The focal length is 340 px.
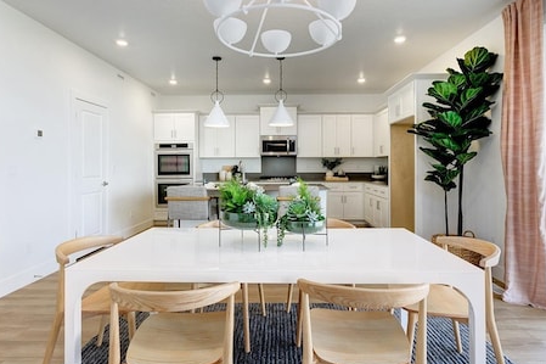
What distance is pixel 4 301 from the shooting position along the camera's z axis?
3126mm

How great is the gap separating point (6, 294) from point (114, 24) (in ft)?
9.25

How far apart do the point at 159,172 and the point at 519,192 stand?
5.77 metres

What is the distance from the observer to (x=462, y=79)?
331 centimetres

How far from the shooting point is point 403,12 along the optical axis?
3.24 meters

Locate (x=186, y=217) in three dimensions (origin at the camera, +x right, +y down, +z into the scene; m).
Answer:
(-1.17, 0.46, 4.68)

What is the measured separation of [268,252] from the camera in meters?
1.82

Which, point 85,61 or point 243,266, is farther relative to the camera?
point 85,61

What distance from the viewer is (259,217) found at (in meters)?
1.84

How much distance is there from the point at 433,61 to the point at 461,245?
3608mm

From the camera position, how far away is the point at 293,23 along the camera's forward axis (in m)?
3.48

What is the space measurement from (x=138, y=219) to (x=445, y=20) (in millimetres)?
5475

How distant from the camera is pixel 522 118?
2844mm

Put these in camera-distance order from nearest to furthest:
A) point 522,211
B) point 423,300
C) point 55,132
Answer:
point 423,300
point 522,211
point 55,132

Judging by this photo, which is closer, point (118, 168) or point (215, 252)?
point (215, 252)

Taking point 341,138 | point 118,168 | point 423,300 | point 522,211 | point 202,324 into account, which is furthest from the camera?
point 341,138

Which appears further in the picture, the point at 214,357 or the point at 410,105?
the point at 410,105

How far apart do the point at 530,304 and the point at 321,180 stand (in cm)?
448

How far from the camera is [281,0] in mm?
1526

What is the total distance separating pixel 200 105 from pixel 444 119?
505cm

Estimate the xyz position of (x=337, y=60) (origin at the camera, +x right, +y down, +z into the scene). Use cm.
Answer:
(91, -172, 473)

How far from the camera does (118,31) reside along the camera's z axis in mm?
3718

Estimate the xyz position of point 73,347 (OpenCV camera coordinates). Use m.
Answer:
(-0.86, 0.70, 1.52)
